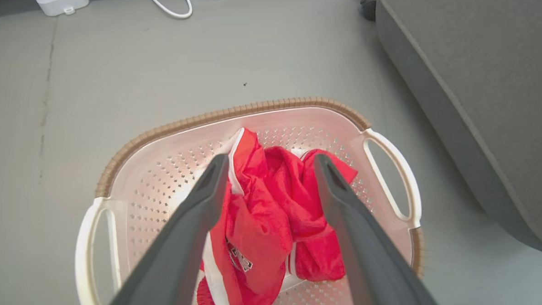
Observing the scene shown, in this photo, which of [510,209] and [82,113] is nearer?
[510,209]

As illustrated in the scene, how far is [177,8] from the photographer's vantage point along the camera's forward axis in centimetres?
49.6

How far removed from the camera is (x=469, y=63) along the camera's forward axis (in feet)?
0.957

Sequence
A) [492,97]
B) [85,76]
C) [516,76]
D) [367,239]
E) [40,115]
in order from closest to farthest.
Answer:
[367,239], [516,76], [492,97], [40,115], [85,76]

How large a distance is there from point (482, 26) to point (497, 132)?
0.470ft

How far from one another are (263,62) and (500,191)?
1.502ft

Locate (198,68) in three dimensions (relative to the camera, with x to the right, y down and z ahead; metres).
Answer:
(-0.145, -0.169, 0.444)

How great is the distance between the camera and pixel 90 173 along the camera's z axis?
352mm

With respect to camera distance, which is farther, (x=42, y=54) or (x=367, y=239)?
(x=42, y=54)

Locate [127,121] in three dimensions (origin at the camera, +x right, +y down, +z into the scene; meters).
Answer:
(-0.250, -0.054, 0.388)

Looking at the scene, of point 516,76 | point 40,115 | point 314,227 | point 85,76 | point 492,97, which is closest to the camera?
point 314,227

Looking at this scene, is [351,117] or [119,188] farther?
[351,117]

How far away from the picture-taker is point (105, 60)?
427 mm

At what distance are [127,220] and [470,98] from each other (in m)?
0.465

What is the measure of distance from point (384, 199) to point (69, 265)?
16.76 inches

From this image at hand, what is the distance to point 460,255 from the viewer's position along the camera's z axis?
14.28 inches

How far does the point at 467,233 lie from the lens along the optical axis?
1.241ft

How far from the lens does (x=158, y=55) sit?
1.459ft

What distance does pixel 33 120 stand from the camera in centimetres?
37.1

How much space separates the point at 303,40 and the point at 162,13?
1.063 feet

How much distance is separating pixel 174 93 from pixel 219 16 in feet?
0.752

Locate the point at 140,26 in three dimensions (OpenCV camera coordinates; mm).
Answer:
(-280, -272, 468)

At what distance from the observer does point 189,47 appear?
0.460 metres
